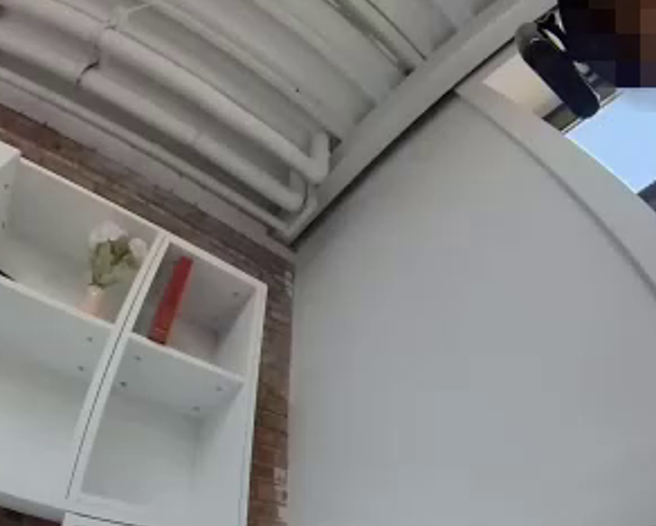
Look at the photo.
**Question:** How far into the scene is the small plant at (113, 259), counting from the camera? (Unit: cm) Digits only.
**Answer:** 70.5

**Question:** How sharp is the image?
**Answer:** The image is somewhat soft, with little fine detail.

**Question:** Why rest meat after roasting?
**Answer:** Resting helps the meat keep its juices when it is cut.

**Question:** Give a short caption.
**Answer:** Tilted view of shelves beneath ceiling pipes

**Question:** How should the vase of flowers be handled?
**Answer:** Grip the vase gently and keep it upright

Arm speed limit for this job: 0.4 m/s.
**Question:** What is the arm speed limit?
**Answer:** The arm speed limit is 0.4 m/s.

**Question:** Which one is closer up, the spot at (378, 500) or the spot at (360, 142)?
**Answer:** spot at (378, 500)

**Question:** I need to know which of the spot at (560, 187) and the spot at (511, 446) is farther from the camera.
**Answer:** spot at (560, 187)

